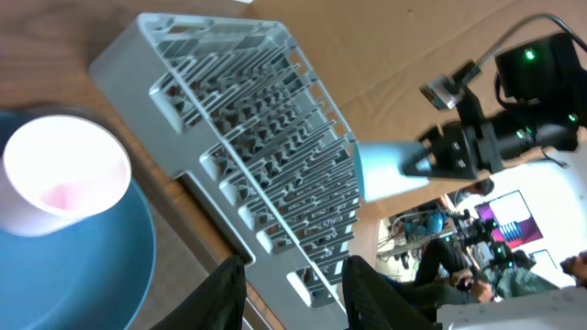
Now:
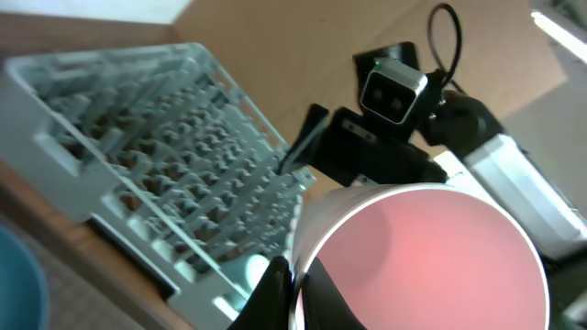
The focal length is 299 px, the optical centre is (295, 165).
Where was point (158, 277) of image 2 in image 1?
[237, 243]
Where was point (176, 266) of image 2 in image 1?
[257, 235]
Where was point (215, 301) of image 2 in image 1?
[288, 275]
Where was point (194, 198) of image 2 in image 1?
[268, 174]
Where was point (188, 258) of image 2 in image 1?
[268, 230]
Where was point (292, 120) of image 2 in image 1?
[357, 111]
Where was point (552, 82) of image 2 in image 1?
out of view
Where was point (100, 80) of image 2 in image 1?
[197, 46]
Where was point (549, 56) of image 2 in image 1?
out of view
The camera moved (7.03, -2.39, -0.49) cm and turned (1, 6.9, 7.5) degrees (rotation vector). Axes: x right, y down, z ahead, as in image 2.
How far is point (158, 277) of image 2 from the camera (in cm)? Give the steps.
In image 1: (237, 243)
Lens distortion: small
Without the rotation = (237, 243) rotated by (-1, -6.9, -7.5) degrees = (210, 261)
Disparity in x = 210 - 158 = 52 px
Pixels from centre = 210 - 295 = -85 px
Depth = (focal length * move right - pixels from centre * move ahead) / disparity = (299 * 7.03 - (-85) * (-0.49)) / 52 = (2101.97 - 41.65) / 52 = 2060.32 / 52 = 39.6 cm
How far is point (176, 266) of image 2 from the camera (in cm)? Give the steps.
In image 1: (257, 235)
Lens distortion: small
Without the rotation = (257, 235) rotated by (-1, -6.9, -7.5) degrees = (230, 249)
Disparity in x = 230 - 176 = 54 px
Pixels from centre = 230 - 295 = -65 px
Depth = (focal length * move right - pixels from centre * move ahead) / disparity = (299 * 7.03 - (-65) * (-0.49)) / 54 = (2101.97 - 31.85) / 54 = 2070.12 / 54 = 38.3 cm
